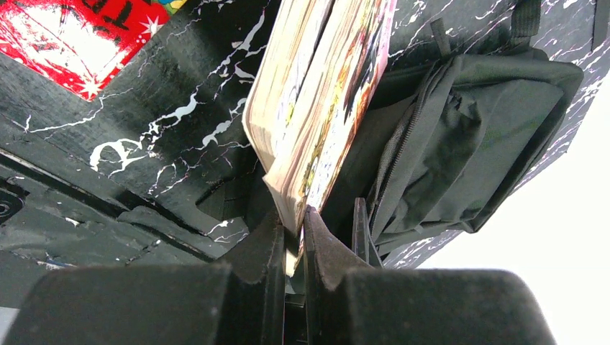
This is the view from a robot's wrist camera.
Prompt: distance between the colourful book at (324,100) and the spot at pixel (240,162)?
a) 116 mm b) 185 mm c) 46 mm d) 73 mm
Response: b) 185 mm

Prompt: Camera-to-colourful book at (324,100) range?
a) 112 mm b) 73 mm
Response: a) 112 mm

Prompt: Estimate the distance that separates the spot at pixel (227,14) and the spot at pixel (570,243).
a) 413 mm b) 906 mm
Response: b) 906 mm

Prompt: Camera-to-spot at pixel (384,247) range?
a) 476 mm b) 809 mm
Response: a) 476 mm

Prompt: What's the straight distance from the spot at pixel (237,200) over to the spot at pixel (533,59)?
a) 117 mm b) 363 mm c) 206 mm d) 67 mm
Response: b) 363 mm

